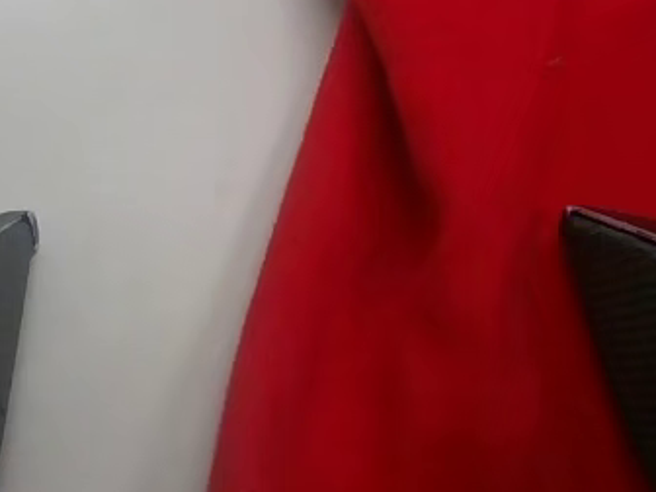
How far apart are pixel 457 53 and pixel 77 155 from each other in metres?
0.06

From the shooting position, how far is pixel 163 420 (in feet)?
0.31

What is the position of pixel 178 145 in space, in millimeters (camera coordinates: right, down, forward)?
(-22, -15, 110)

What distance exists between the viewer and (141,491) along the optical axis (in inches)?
3.57

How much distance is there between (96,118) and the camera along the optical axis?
0.11 metres

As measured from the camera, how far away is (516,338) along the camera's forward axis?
9.7 cm

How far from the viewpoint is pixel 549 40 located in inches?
4.64

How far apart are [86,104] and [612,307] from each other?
2.96 inches

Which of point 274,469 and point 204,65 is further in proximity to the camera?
point 204,65

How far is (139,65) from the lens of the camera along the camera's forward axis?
11.6 cm

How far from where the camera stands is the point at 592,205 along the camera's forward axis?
111 millimetres

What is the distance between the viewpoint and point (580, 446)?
0.308ft

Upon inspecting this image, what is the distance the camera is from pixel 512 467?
9.3cm

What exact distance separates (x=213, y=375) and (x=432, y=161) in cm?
3.9

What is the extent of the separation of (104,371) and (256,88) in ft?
0.16

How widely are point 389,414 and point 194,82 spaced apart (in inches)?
2.25

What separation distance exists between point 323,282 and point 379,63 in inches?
1.34

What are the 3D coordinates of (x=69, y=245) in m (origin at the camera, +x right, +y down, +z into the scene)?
(-0.035, 0.000, 0.100)

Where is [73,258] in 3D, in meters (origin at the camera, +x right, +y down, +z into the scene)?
(-0.034, 0.002, 0.099)
